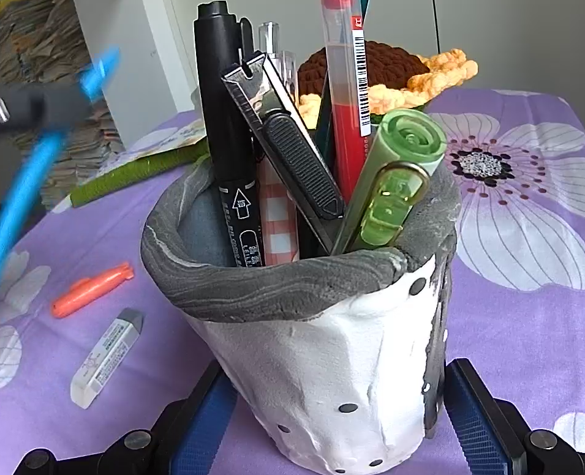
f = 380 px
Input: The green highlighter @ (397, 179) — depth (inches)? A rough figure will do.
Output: approx. 2 inches
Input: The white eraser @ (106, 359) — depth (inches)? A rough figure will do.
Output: approx. 7 inches
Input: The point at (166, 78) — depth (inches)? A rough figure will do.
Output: approx. 29 inches
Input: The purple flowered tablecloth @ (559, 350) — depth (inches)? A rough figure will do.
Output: approx. 5 inches
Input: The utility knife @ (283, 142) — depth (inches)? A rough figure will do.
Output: approx. 3 inches
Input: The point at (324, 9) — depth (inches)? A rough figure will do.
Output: approx. 3 inches
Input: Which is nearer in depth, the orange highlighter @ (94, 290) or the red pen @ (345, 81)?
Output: the red pen
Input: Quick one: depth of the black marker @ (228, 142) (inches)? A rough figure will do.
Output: approx. 3 inches
